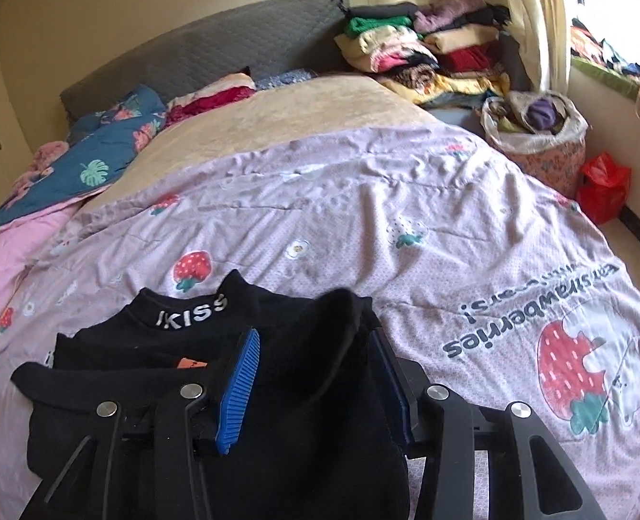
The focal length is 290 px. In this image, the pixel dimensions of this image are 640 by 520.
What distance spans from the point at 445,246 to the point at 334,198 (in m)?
0.188

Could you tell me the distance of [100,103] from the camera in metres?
1.404

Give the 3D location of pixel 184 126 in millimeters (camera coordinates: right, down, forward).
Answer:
(-647, -641, 1196)

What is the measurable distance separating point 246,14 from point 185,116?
2.685 feet

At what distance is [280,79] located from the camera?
148.7 cm

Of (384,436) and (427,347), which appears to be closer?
(384,436)

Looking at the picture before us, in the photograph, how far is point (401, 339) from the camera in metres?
0.247

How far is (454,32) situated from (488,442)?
1727mm

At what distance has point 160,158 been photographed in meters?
0.884

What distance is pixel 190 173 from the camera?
551 mm

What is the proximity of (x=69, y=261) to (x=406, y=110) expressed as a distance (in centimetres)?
94.2

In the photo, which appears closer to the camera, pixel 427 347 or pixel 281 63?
pixel 427 347

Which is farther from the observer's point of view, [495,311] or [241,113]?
[241,113]

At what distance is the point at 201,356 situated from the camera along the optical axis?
25.5 centimetres

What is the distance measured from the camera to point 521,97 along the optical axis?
1.013 metres

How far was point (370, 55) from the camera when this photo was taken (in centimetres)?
118.3

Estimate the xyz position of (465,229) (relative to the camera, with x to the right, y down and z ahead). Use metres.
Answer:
(0.181, -0.038, 0.334)
